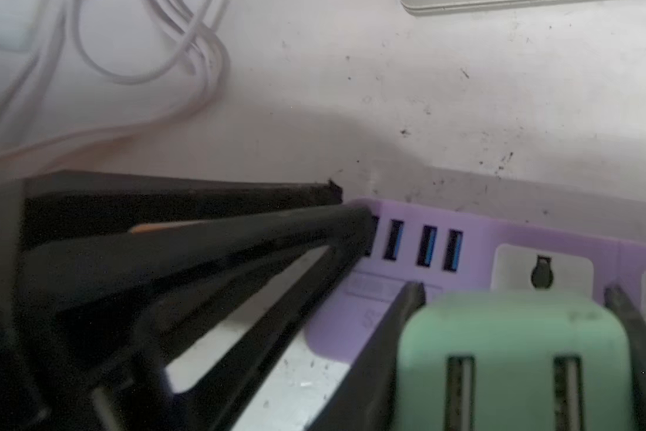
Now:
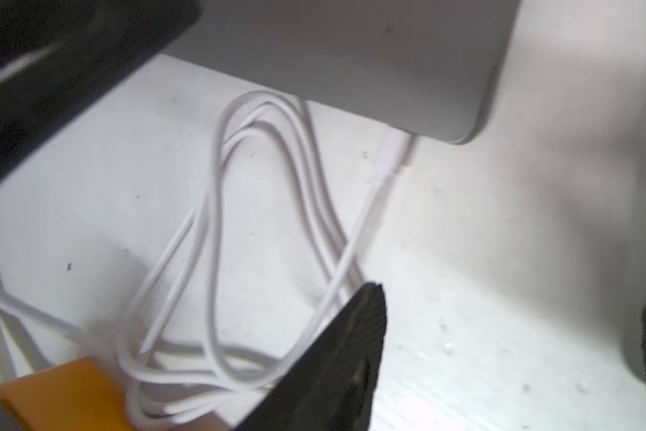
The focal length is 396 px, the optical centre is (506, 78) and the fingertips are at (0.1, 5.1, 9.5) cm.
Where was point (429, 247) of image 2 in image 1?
[269, 6]
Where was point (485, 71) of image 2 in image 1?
out of view
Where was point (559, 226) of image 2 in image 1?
out of view
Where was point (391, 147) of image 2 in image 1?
out of view
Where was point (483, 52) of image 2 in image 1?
out of view
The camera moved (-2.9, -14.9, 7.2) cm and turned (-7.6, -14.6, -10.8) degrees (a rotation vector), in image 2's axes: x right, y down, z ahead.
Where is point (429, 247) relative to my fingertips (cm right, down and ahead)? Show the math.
Match in image 1: (269, 6)
Lens distortion: small
Without the rotation = (269, 6) rotated by (7.6, 14.6, 10.8) degrees = (404, -71)
Shift in y = -71 - 247 = -318 px
Pixels from centre = -71 - 78 = -149 px
Depth = (focal length * move down - pixels from centre * move ahead) / shift = (396 * (-14.9) - (-149) * 7.2) / (-318) = (-5900.4 - (-1072.8)) / (-318) = -4827.6 / (-318) = 15.2 cm
Right of the camera ≈ -3.0 cm
Down from the camera ≈ 6.0 cm
Offset = (right, down, depth) - fingertips = (-3.0, 6.0, 15.2) - (0.1, 5.1, 9.5) = (-3.1, 0.9, 5.7) cm
Between the fingers? no
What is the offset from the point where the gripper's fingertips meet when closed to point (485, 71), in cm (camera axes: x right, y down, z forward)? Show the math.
Match in image 1: out of view, so can't triangulate
Estimated depth ≈ 16.1 cm
Right of the camera = (x - centre x) * depth / focal length = (485 - 506) * 16.1 / 396 = -0.9 cm
Down from the camera = (y - centre y) * depth / focal length = (71 - 78) * 16.1 / 396 = -0.3 cm
Offset = (right, down, depth) - fingertips = (-0.9, -0.3, 16.1) - (0.1, 5.1, 9.5) = (-1.0, -5.4, 6.6) cm
Between the fingers? no
